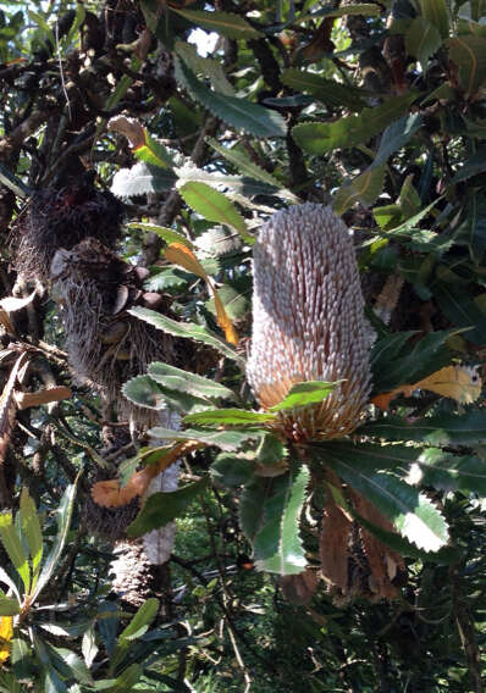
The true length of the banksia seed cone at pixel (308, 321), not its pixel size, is 0.147 m.
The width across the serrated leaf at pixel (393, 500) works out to 0.022 m.
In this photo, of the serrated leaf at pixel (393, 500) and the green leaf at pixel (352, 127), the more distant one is the green leaf.
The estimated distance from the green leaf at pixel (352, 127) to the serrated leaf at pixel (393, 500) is 0.273 m.
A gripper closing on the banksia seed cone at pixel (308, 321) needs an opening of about 0.068 m.
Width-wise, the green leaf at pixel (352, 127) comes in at 0.021 m.
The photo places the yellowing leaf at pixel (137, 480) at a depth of 0.717 m.
